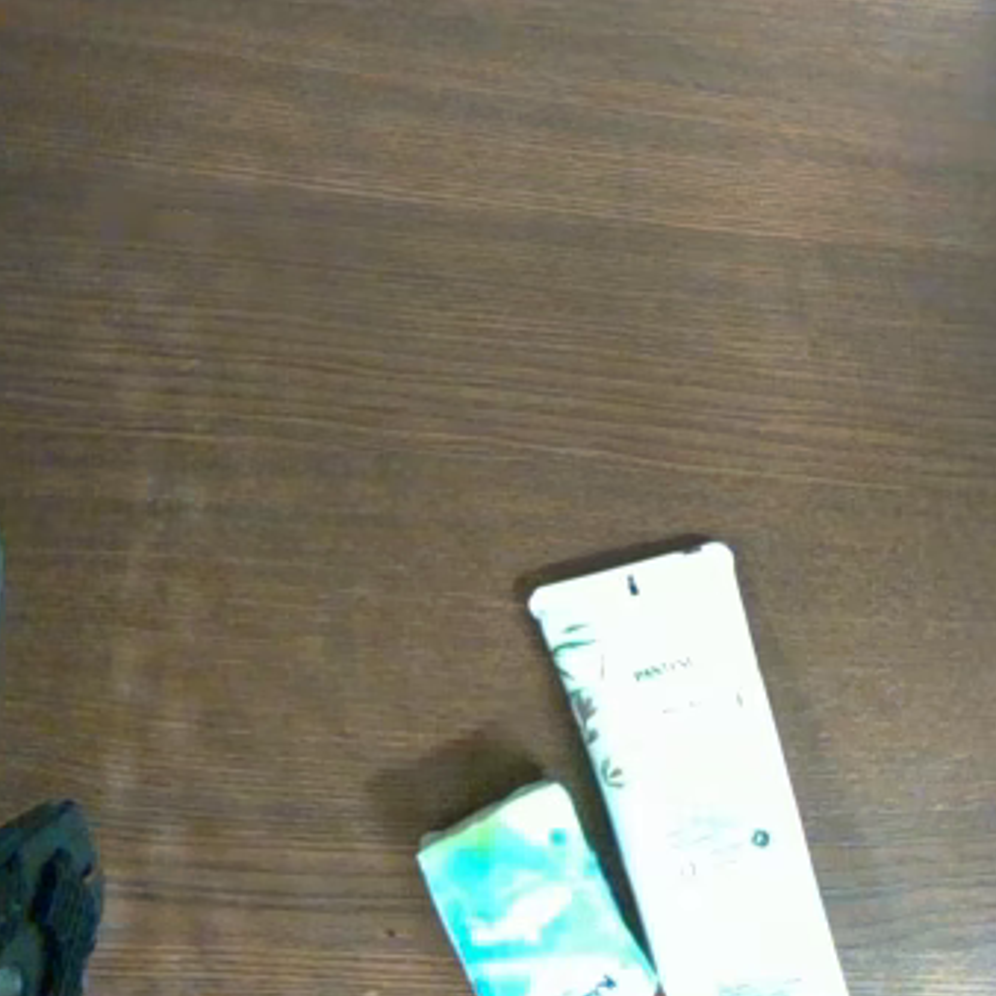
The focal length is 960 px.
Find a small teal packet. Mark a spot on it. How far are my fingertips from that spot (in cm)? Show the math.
Where the fingertips would meet: at (566, 851), depth ≈ 9.5 cm
Small teal packet: at (549, 950), depth ≈ 30.3 cm
Ahead = object depth - fingertip depth = 30.3 - 9.5 = 20.8 cm
Right of the fingertips ≈ -0.8 cm
Down from the fingertips ≈ 10.5 cm
Total distance = √(ahead² + right² + down²) = √(20.8² + (-0.8)² + 10.5²) = 23.3 cm
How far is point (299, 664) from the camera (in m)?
0.343
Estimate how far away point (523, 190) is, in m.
0.395
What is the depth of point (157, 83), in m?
0.390
